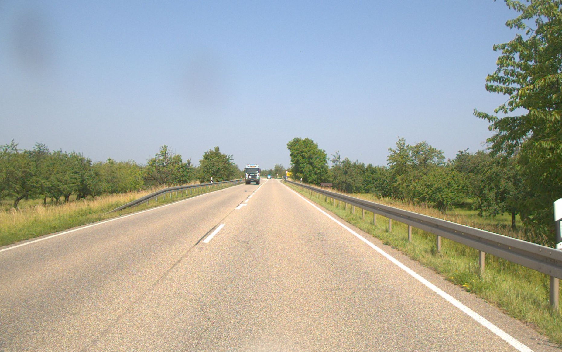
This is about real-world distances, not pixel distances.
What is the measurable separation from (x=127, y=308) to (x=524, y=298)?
4652 millimetres

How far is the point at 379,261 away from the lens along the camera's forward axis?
8957 mm

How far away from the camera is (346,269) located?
8.09m

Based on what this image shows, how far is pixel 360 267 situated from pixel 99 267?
4.39 meters

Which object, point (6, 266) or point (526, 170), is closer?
point (6, 266)

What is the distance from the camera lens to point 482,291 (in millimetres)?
6564

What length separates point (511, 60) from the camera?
11.5m

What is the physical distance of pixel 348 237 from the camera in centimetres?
1248

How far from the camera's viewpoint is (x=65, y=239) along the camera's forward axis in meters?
11.6

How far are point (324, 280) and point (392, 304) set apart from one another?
4.84 ft

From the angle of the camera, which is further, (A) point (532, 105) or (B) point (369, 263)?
(A) point (532, 105)

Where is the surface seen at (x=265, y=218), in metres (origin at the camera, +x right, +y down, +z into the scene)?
(-0.57, 1.46, 17.56)

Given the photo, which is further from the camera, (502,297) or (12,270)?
(12,270)

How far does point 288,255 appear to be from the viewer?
9498mm

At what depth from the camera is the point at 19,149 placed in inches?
1563

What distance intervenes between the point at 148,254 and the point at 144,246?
1.10 meters

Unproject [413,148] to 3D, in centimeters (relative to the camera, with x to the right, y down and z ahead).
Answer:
(1947, -389, 7203)

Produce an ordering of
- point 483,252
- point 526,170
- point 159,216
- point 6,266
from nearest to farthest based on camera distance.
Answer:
point 483,252
point 6,266
point 526,170
point 159,216

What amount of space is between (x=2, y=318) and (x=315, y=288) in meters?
3.72

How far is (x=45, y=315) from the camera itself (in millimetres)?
5377

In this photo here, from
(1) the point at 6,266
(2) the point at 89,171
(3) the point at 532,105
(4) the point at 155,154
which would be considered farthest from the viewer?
(2) the point at 89,171

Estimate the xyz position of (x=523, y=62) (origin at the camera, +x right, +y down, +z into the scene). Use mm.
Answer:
(5365, -2387, 10780)

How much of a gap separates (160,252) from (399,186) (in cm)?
6377
